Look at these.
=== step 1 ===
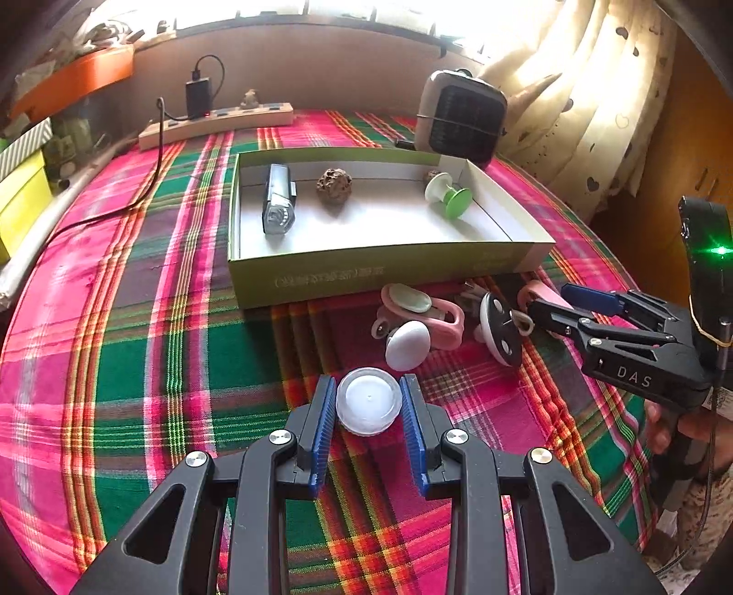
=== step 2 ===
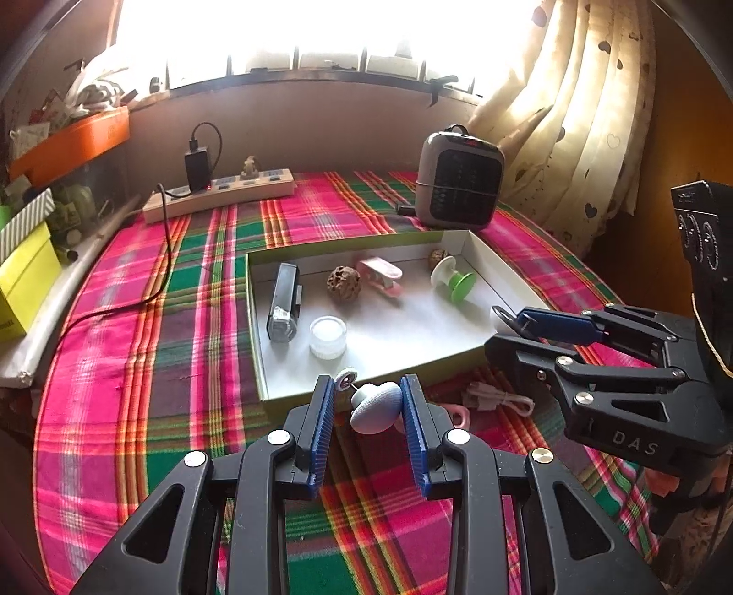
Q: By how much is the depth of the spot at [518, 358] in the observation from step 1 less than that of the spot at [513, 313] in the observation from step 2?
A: 111 mm.
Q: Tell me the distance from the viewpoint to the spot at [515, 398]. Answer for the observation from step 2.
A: Approx. 179 mm.
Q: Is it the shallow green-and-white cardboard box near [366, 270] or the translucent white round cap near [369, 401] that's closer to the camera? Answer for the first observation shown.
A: The translucent white round cap.
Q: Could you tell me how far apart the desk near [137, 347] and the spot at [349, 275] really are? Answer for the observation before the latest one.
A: Approx. 128 mm.
